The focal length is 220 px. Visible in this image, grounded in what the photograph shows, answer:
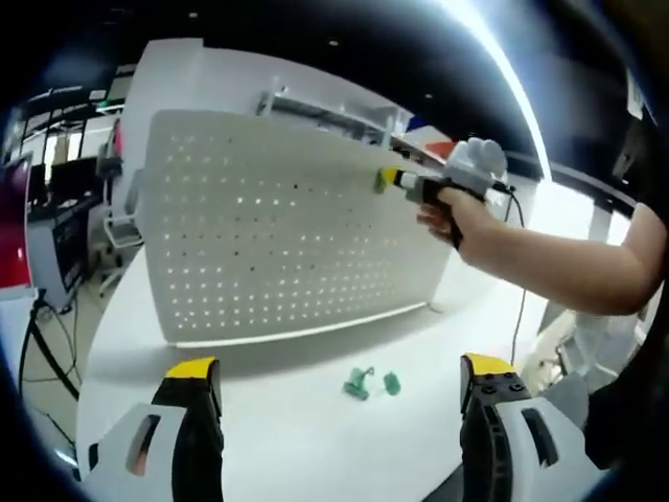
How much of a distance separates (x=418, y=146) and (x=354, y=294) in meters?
3.316

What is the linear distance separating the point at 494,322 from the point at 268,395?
2.368ft

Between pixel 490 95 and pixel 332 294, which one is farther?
pixel 490 95

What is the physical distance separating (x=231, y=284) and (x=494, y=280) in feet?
4.250

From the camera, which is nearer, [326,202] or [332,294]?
[326,202]

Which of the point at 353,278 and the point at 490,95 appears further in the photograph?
the point at 490,95

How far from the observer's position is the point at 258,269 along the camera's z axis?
1.063 ft

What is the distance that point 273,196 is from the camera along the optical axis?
0.290m

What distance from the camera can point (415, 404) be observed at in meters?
0.300

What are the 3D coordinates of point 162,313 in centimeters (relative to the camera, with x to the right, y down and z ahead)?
(-27.5, 8.9, 26.0)

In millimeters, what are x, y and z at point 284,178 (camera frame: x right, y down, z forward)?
(-73, -108, 288)

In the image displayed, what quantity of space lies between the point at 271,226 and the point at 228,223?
63 millimetres

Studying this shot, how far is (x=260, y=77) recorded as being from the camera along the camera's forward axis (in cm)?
192.0

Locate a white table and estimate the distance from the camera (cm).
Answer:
(272, 439), 20.7 cm

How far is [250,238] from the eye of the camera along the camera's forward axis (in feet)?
0.979

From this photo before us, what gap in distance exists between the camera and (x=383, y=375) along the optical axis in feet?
1.178

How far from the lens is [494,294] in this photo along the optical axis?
846mm

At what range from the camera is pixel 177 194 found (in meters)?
0.219

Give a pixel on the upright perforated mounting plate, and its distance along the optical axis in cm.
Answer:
(261, 230), 30.2 cm
